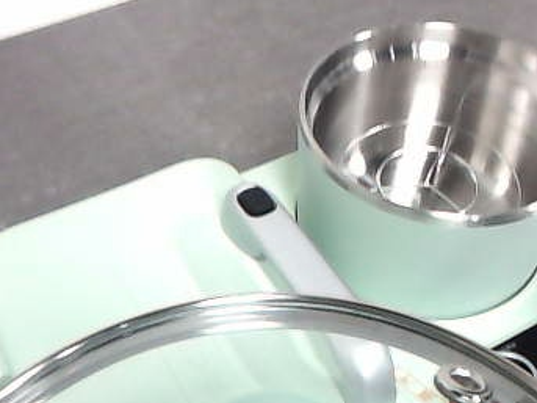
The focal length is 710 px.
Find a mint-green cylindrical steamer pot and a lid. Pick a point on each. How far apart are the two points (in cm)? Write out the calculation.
Mint-green cylindrical steamer pot: at (448, 143), depth ≈ 44.9 cm
Lid: at (226, 383), depth ≈ 34.7 cm
Gap in the image plane ≈ 19.2 cm
Depth gap = 44.9 − 34.7 = 10.2 cm
Total distance = √(gap in the image plane² + depth gap²) = √(19.2² + 10.2²) = 21.7 cm
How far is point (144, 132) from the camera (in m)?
0.58
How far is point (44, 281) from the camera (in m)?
0.39
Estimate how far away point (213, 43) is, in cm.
65.8
